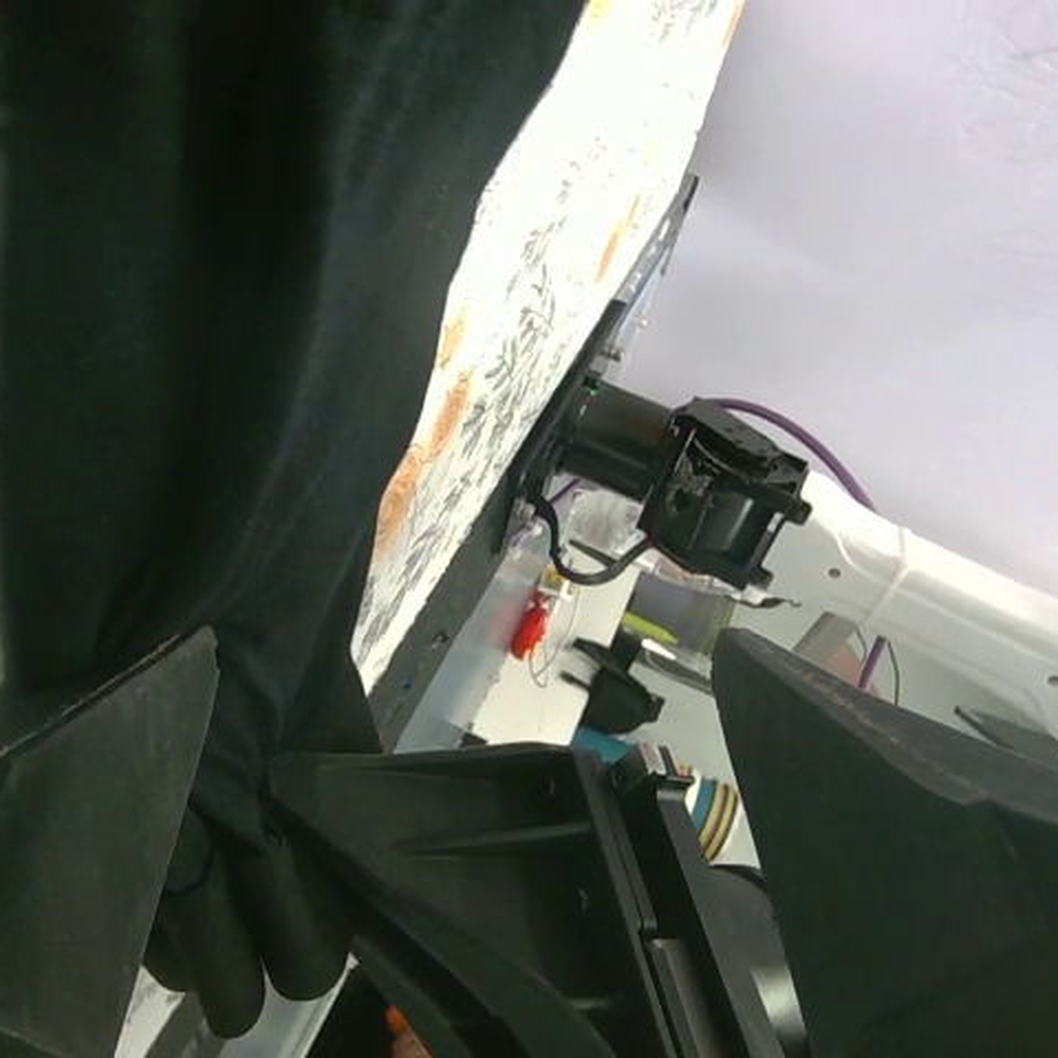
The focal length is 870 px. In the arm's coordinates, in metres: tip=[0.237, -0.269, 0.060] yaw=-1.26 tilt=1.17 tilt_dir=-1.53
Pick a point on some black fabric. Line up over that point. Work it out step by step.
Black fabric: at (243, 181)
Going straight down, the gripper lands at: (286, 566)
Error right in the image ~ 0.021 m (measured in the arm's xy plane; from this camera angle, the point appears left of the landing spot)
Error up in the image ~ 0.069 m
Image right, in the arm's axes = (cos(yaw), sin(yaw)) = (cos(-1.26), sin(-1.26)) = (0.306, -0.952)
Image up, in the arm's axes = (-sin(yaw), cos(yaw)) = (0.952, 0.306)
Move = error right * image right + error up * image up = 0.021 * (0.306, -0.952) + 0.069 * (0.952, 0.306) = (0.072, 0.001) m
Target = tip + move = (0.237, -0.269) + (0.072, 0.001) = (0.309, -0.268) m
Length of the move = sqrt(0.072**2 + 0.001**2) = 0.072 m
Lined up before the move (within 0.02 m)? 0.072 >= 0.02, so no
